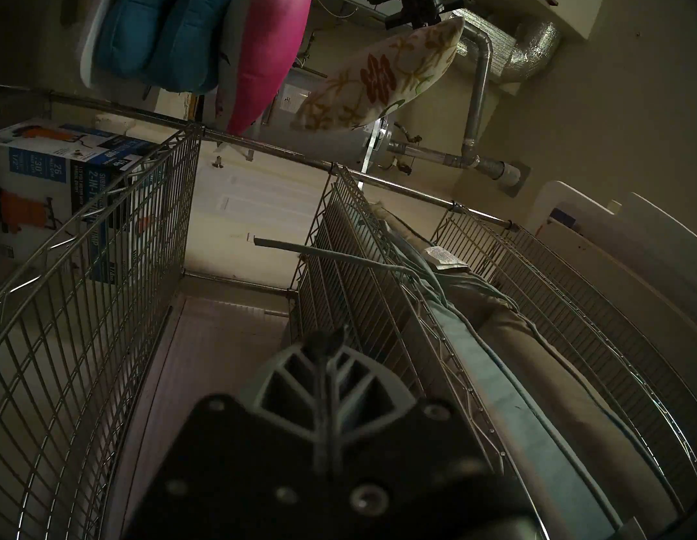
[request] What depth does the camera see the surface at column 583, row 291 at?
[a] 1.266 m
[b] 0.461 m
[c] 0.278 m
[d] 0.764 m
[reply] d
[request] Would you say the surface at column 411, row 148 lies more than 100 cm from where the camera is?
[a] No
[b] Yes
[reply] b
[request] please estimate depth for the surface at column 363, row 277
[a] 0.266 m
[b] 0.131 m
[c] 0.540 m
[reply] c
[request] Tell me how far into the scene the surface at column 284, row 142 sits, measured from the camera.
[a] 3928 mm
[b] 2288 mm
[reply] b
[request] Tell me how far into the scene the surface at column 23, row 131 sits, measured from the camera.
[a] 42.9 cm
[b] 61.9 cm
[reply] a
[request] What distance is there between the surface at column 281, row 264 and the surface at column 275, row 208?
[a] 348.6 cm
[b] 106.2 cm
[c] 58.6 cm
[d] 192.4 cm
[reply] c
